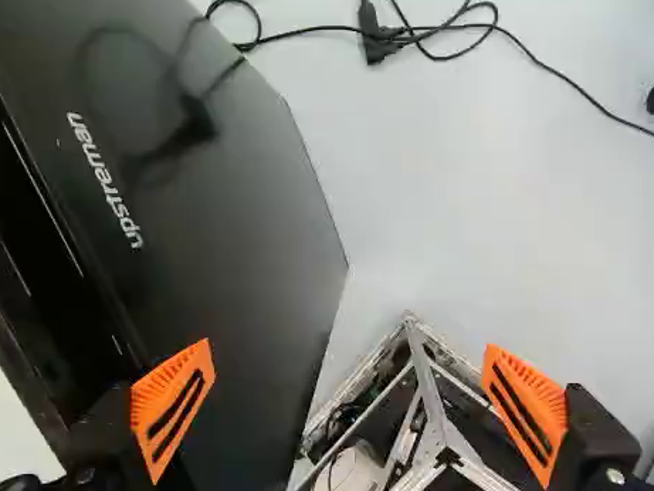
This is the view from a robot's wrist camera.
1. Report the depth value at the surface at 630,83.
Depth: 79.2cm.
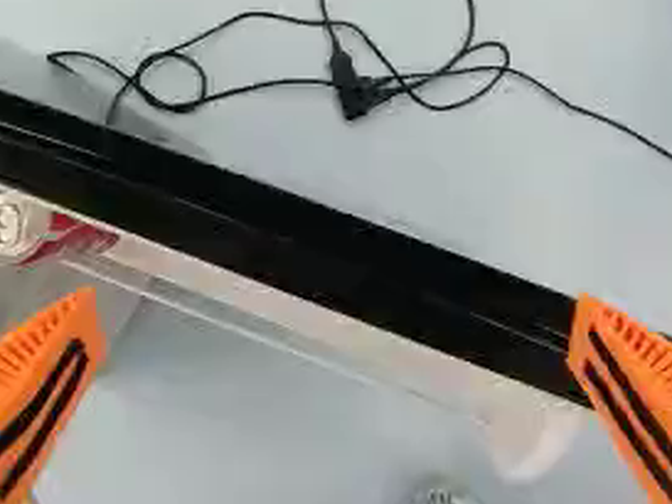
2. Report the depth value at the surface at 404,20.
Depth: 103.3cm.
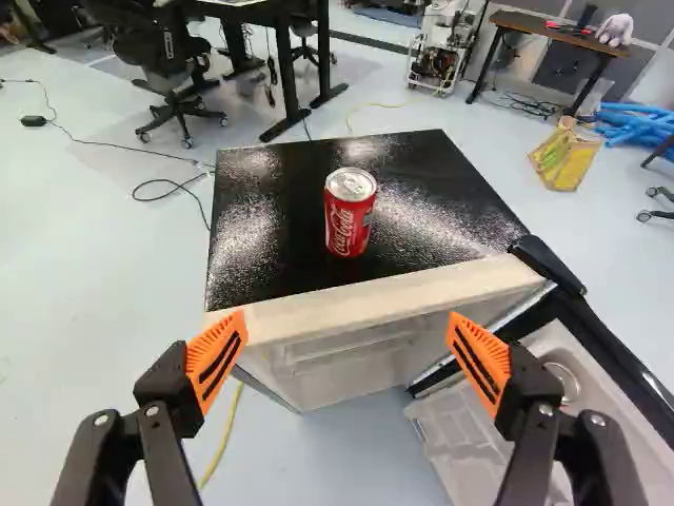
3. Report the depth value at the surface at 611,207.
Depth: 172.9cm.
